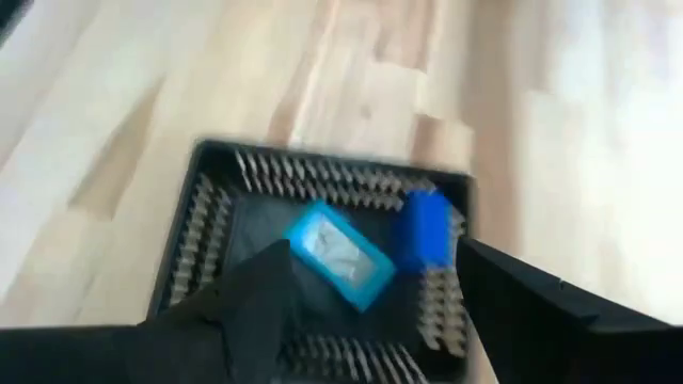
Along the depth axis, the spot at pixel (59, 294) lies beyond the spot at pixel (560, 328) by 13.7 cm.
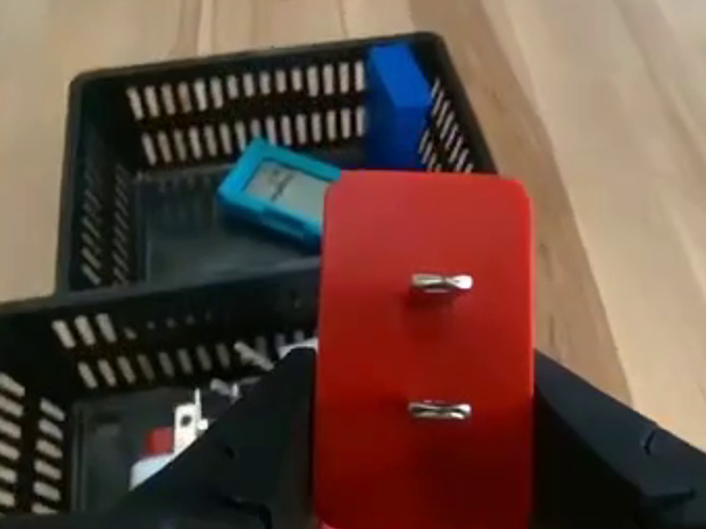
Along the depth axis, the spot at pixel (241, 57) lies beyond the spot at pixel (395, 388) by 19.0 cm.
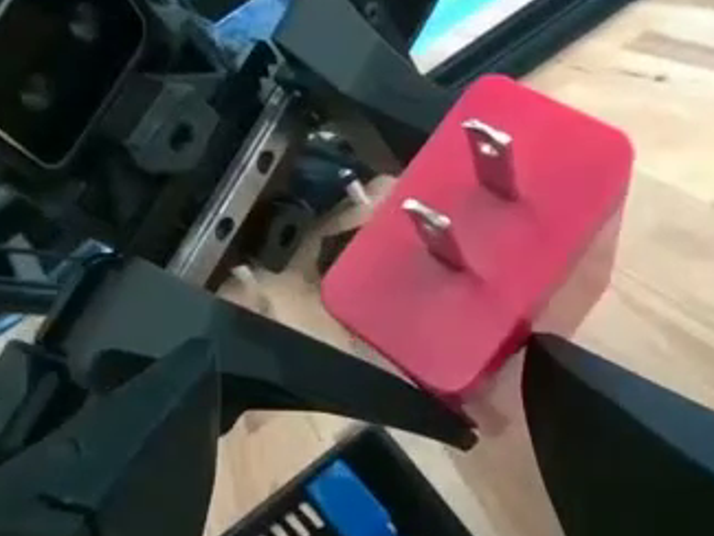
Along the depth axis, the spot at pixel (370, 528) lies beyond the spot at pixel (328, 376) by 9.6 cm.
